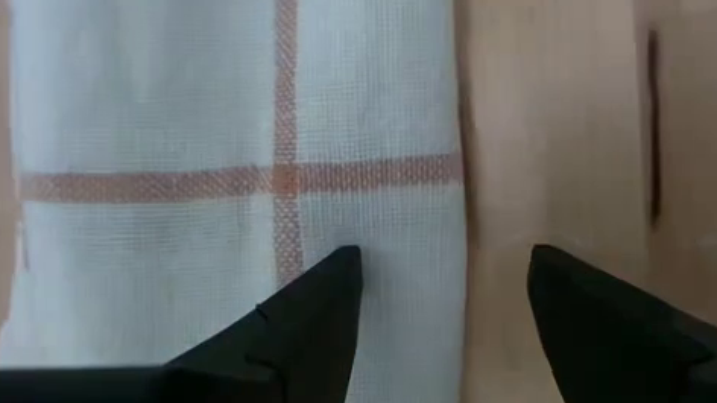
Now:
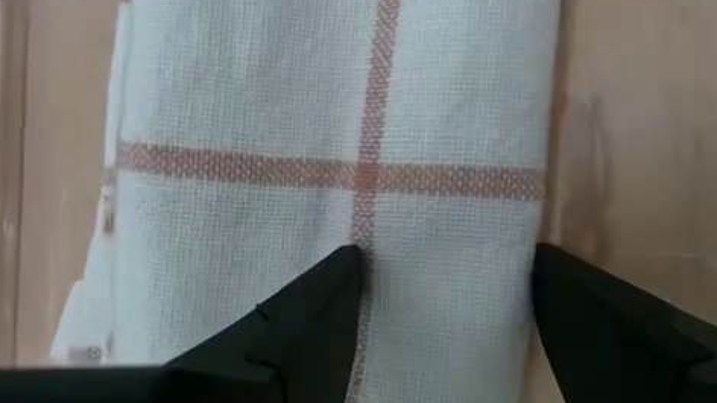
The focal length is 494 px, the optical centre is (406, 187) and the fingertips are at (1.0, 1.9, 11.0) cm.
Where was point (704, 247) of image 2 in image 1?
[564, 225]
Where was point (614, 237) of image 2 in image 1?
[489, 221]
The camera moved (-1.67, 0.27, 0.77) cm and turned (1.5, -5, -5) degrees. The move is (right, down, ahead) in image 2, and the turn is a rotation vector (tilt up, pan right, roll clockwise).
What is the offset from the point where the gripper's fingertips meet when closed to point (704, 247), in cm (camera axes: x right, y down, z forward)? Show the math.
In image 1: (564, 225)
Lens distortion: small
Corrected for the turn = (564, 225) rotated by (-1.5, 5, 5) degrees = (609, 256)
Shift in x = 609 - 704 = -95 px
Pixels from centre = 609 - 406 = 203 px
Depth = (focal length * move right - pixels from centre * move ahead) / shift = (494 * (-1.67) - 203 * 0.77) / (-95) = (-824.98 - 156.31) / (-95) = -981.29 / (-95) = 10.3 cm
Right of the camera = (x - centre x) * depth / focal length = (704 - 406) * 10.3 / 494 = 6.2 cm
Down from the camera = (y - centre y) * depth / focal length = (247 - 187) * 10.3 / 494 = 1.3 cm
From the fingertips = (right, down, depth) - fingertips = (6.2, 1.3, 10.3) - (1.0, 1.9, 11.0) = (5.2, -0.6, -0.7) cm
Between the fingers? no
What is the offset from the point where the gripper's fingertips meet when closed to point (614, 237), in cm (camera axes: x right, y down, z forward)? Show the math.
In image 1: (489, 221)
Lens distortion: small
Corrected for the turn = (489, 221) rotated by (-1.5, 5, 5) degrees = (530, 244)
Shift in x = 530 - 614 = -84 px
Pixels from centre = 530 - 406 = 124 px
Depth = (focal length * move right - pixels from centre * move ahead) / shift = (494 * (-1.67) - 124 * 0.77) / (-84) = (-824.98 - 95.48) / (-84) = -920.46 / (-84) = 11.0 cm
Right of the camera = (x - centre x) * depth / focal length = (614 - 406) * 11.0 / 494 = 4.6 cm
Down from the camera = (y - centre y) * depth / focal length = (237 - 187) * 11.0 / 494 = 1.1 cm
From the fingertips = (right, down, depth) - fingertips = (4.6, 1.1, 11.0) - (1.0, 1.9, 11.0) = (3.6, -0.8, 0.0) cm
Between the fingers? maybe
